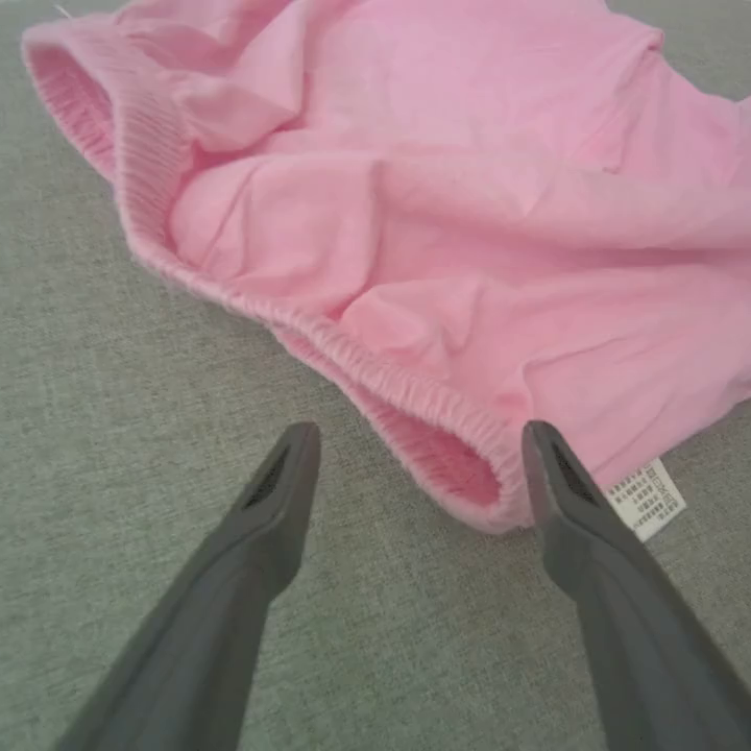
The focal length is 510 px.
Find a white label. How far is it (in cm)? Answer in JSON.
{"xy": [646, 499], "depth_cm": 15.4}
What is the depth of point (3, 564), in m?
0.115
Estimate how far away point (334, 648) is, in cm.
12.3
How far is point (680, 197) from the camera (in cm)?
17.8
